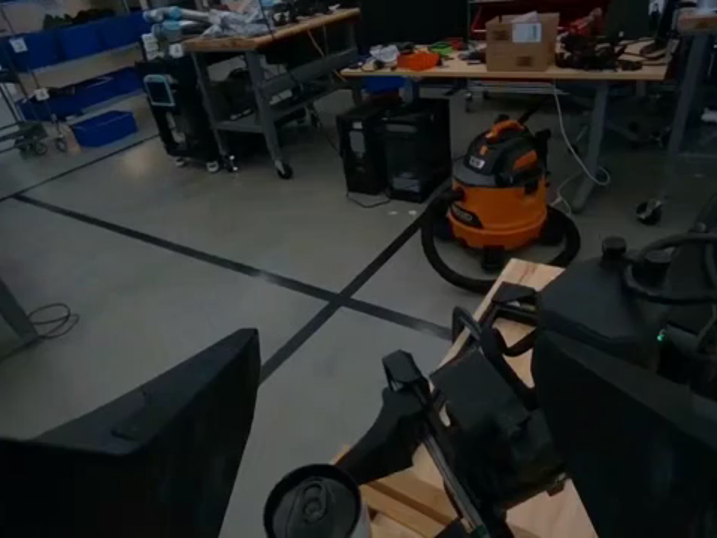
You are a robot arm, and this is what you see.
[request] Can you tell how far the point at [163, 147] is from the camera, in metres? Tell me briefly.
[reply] Depth: 4.78 metres.
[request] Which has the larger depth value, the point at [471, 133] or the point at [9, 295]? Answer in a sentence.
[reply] The point at [471, 133] is deeper.
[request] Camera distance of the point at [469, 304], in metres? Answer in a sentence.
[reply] The depth is 2.25 metres.
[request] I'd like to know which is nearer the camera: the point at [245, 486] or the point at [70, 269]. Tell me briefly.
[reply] The point at [245, 486], I think.
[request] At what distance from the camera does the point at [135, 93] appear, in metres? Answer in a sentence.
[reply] I'd estimate 5.68 metres.
